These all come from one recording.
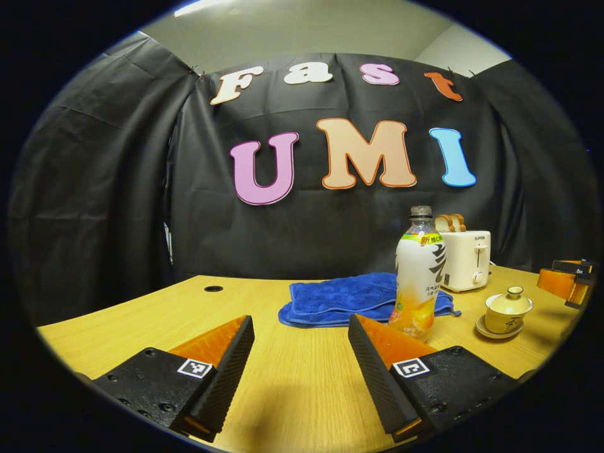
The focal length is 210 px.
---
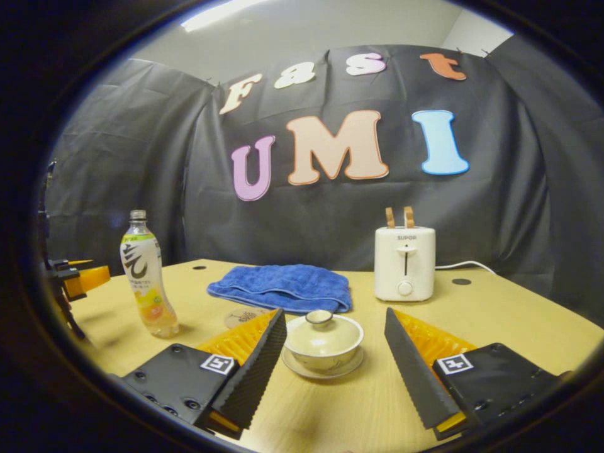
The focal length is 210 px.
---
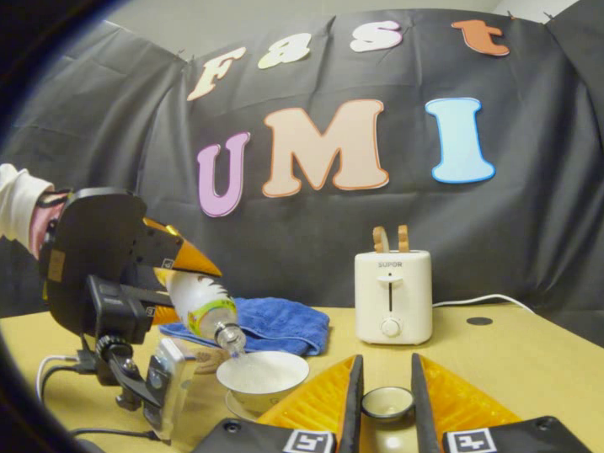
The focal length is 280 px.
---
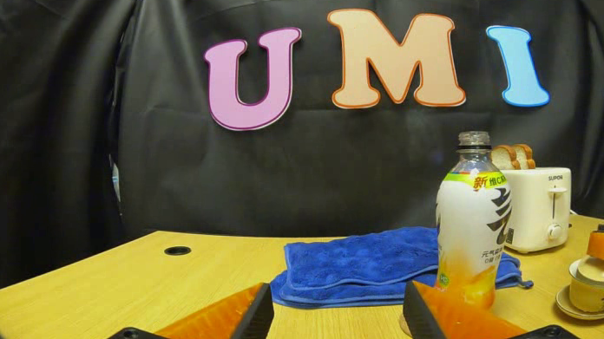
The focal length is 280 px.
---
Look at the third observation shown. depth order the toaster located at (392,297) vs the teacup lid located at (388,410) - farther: The toaster.
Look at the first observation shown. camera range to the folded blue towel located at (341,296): 38 cm.
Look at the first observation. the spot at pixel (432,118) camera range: 68 cm.
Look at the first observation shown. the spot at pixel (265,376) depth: 17 cm.
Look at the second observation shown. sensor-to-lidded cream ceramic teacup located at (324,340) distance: 18 cm.
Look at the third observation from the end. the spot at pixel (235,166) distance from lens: 97 cm.
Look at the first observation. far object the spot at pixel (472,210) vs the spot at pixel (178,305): The spot at pixel (472,210).
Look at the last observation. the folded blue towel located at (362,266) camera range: 35 cm.
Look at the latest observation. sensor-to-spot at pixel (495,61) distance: 65 cm.
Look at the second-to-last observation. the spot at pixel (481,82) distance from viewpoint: 64 cm.
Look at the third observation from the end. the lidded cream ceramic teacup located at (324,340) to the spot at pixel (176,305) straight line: 38 cm.
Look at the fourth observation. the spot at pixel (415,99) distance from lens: 69 cm.
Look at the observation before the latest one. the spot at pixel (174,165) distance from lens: 111 cm.
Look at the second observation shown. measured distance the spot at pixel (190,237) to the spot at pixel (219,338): 102 cm.
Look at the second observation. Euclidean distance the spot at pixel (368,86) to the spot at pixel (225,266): 108 cm.
